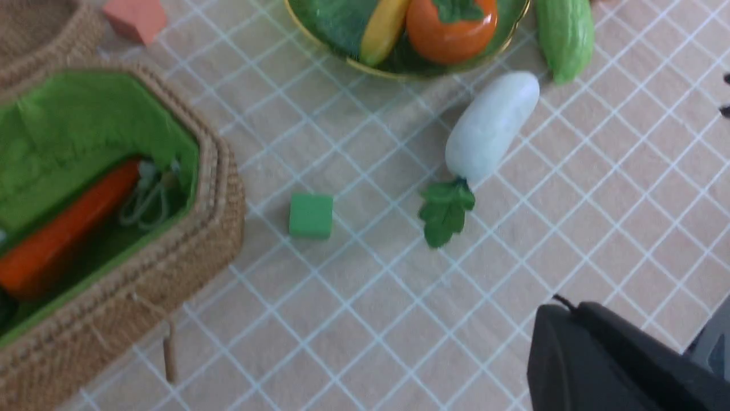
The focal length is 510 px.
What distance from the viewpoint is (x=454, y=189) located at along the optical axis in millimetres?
445

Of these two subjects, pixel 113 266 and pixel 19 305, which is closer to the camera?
pixel 113 266

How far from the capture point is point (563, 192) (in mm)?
507

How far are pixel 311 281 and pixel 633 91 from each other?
15.80 inches

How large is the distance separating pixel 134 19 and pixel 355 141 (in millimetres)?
229

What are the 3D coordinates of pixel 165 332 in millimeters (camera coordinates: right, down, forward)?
(-161, 96, 410)

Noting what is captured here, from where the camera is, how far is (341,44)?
1.653ft

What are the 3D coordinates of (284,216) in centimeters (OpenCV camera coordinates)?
(-7.5, 0.4, 45.7)

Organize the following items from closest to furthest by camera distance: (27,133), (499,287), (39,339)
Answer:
1. (39,339)
2. (27,133)
3. (499,287)

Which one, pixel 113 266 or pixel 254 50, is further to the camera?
pixel 254 50

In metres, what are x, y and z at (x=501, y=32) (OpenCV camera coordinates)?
(0.127, -0.173, 0.499)

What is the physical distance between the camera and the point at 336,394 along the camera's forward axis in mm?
412

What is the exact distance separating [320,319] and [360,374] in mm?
55

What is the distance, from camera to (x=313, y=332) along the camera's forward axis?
0.426 metres

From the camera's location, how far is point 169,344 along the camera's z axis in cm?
40.7

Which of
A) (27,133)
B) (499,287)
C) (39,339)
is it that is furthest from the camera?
(499,287)

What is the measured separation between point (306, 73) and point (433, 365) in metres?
0.300

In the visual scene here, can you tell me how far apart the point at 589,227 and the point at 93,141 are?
0.443 meters

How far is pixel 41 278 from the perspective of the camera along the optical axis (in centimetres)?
36.6

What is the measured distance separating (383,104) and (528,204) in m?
0.172

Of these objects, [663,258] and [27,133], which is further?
[663,258]

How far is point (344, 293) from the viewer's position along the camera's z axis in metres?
0.441

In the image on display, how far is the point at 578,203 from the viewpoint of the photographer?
1.655 ft
